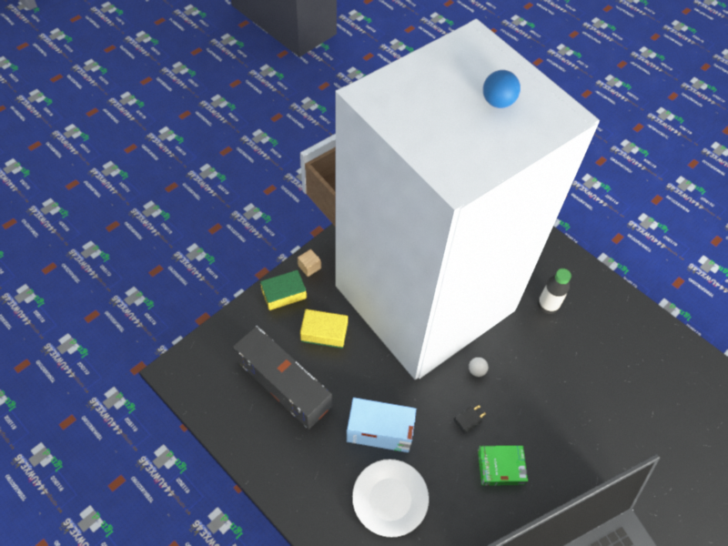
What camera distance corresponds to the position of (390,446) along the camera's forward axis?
1.42 m

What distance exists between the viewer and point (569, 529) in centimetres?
126.8

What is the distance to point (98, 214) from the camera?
99.89 inches

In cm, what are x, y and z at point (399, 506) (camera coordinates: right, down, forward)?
(6.8, 44.4, 137.4)

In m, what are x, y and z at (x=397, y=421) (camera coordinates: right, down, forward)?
(0.064, 0.286, 1.387)

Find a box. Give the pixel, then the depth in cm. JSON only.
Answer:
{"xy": [283, 377], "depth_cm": 143.0}

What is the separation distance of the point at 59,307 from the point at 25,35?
4.401ft

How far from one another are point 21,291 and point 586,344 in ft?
5.89

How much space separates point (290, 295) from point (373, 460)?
15.60 inches

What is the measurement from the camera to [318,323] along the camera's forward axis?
1.53 meters

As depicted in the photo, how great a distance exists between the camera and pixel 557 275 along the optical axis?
1.51m

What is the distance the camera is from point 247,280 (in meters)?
2.42

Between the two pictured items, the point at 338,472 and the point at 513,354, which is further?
the point at 513,354

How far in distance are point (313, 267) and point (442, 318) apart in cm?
41.1

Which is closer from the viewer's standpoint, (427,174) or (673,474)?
(427,174)

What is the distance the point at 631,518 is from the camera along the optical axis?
136.9cm

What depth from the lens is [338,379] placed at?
4.951 ft
